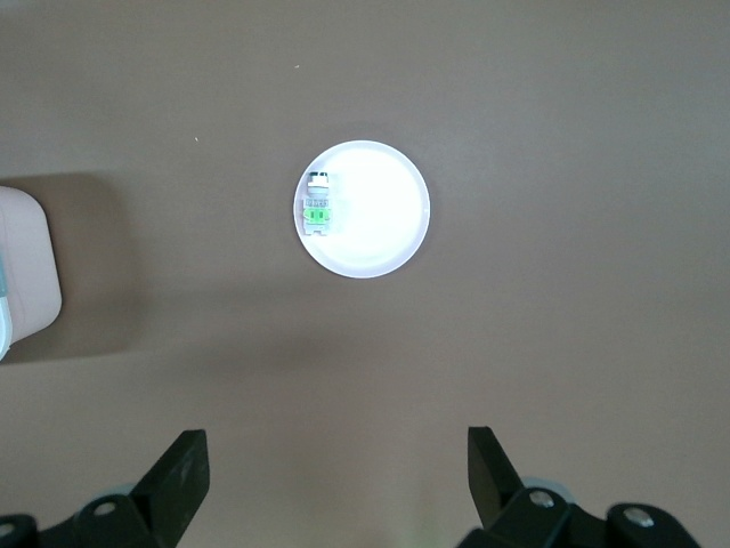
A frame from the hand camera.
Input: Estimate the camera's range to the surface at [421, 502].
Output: About 67.6 centimetres from the camera.
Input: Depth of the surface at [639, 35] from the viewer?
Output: The surface at [639, 35] sits about 58.7 centimetres away.
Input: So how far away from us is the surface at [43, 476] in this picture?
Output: Close to 65.8 centimetres.
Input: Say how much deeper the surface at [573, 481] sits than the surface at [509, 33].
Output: Around 9.2 centimetres deeper.
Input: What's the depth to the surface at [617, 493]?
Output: Roughly 68.0 centimetres from the viewpoint.
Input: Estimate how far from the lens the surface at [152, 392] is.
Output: Its depth is about 64.3 centimetres.
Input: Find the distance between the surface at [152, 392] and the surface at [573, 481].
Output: They're about 65.1 centimetres apart.
